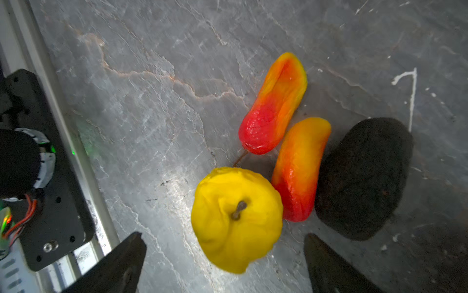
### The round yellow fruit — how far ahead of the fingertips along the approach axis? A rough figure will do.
Approximately 0.01 meters

